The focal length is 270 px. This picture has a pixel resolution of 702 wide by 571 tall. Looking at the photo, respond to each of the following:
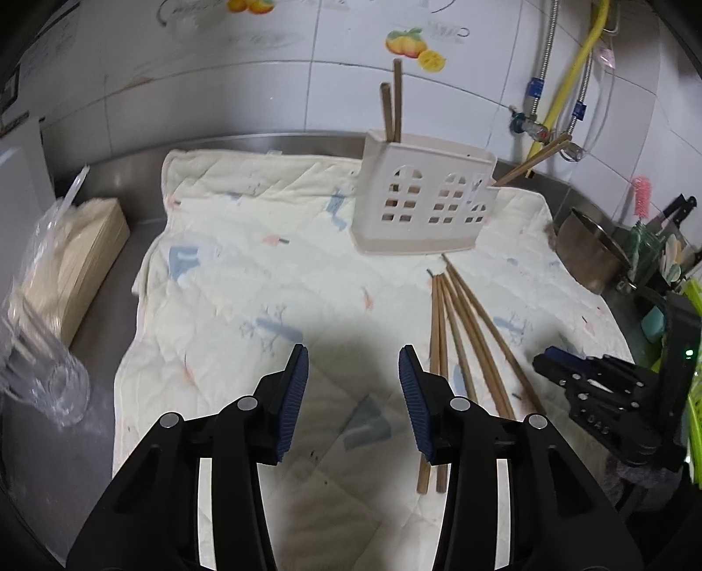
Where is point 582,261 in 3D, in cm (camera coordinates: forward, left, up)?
(35.7, -41.4, 4.0)

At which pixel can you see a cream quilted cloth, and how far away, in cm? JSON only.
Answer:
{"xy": [246, 281], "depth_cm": 27.2}

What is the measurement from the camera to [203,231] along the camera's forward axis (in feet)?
1.018

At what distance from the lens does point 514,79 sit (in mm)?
316

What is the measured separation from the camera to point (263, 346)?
8.80 inches

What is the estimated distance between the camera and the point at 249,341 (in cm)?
22.5

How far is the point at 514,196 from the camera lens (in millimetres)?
466

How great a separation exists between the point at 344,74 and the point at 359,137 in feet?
0.333

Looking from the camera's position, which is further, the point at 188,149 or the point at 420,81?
the point at 420,81

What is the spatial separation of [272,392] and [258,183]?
328mm

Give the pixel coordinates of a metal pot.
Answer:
(590, 251)

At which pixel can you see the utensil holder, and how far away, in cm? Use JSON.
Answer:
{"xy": [421, 202], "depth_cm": 29.5}

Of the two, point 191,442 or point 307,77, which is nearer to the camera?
point 191,442

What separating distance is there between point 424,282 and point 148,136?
45.8cm

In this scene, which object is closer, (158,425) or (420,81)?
(158,425)

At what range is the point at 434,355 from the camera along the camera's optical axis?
237mm

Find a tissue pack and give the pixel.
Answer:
(88, 259)

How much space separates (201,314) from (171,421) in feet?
0.640

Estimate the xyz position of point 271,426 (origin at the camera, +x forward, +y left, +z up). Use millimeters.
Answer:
(70, 25, -43)

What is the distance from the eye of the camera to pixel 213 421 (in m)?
0.071

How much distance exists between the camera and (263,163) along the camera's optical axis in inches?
12.71
